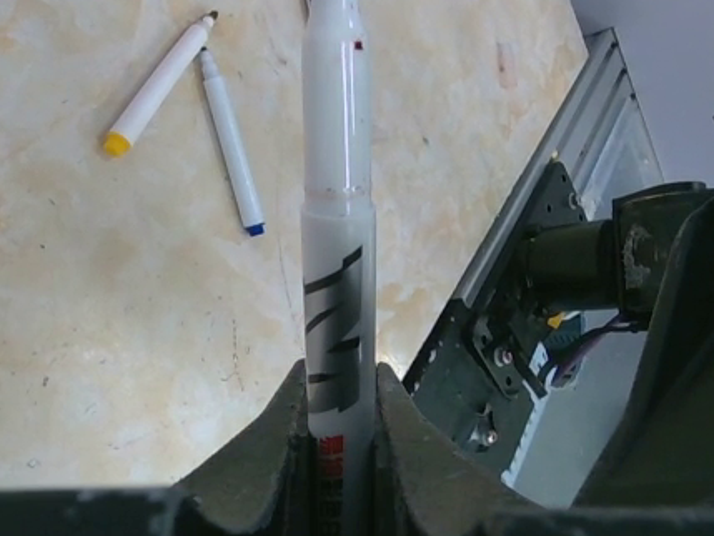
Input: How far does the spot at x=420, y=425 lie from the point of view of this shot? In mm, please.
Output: 106
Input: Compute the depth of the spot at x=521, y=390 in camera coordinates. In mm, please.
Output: 461
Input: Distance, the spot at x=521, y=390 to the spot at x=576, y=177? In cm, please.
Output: 20.9
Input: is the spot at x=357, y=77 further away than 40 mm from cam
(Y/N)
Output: Y.
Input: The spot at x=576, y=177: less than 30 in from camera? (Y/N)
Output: Y.
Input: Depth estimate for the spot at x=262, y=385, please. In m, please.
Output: 0.300
